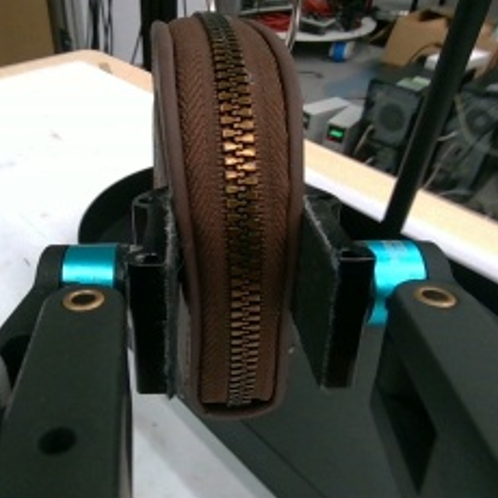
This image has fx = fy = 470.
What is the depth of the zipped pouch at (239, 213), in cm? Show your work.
Actual span ≈ 2.7 cm
Edge pixels: (175, 216), (302, 211)
Span in pixels = √((302 − 175)² + (216 − 211)²) = 127 px
Distance = focal length × actual span ÷ span in pixels = 470 × 2.7 ÷ 127 = 10.0 cm
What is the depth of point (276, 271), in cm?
10.1
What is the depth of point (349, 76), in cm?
237.4
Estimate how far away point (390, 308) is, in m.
0.08
